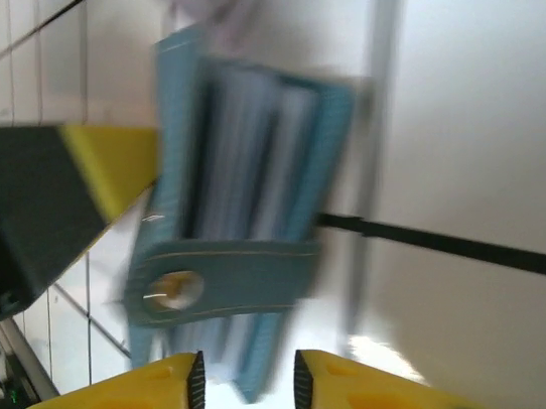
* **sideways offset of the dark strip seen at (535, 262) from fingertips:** Right: 2.1 inches
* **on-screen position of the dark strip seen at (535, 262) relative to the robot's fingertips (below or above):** Above
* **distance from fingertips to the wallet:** 2.3 inches
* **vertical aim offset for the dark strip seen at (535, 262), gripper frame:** Up: 1.3 inches
